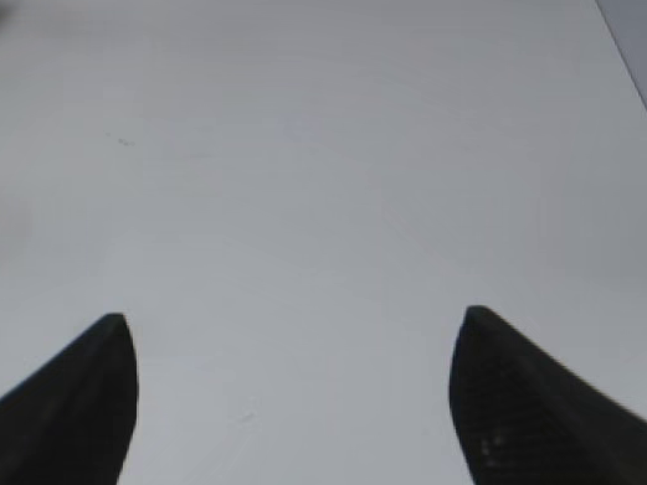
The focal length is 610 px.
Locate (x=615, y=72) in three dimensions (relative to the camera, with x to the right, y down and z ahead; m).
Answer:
(0.246, -0.144, 0.526)

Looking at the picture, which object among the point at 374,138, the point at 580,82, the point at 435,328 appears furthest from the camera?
the point at 580,82

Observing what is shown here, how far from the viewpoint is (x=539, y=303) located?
0.377 m

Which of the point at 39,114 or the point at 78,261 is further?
the point at 39,114

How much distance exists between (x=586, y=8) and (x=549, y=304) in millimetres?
349

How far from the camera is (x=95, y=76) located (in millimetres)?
477

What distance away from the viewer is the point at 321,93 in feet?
1.583

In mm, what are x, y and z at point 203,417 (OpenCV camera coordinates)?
(-63, 92, 319)

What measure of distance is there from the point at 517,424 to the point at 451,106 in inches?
16.39

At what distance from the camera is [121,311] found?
13.90 inches

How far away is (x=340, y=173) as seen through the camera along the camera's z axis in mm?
432

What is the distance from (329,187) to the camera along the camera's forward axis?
422mm

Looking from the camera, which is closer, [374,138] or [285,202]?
[285,202]

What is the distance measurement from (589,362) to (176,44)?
39.3 cm

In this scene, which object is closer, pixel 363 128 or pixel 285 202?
pixel 285 202

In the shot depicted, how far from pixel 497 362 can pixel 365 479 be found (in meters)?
0.227

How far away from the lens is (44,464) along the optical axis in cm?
7.6

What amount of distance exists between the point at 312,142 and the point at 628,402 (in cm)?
26.1

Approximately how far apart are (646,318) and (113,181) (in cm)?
35.0

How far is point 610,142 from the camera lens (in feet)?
1.545

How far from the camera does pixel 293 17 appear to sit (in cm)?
54.2

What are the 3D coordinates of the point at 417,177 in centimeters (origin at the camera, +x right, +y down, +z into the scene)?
(6.7, -4.6, 43.4)

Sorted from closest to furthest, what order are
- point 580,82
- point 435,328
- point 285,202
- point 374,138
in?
1. point 435,328
2. point 285,202
3. point 374,138
4. point 580,82
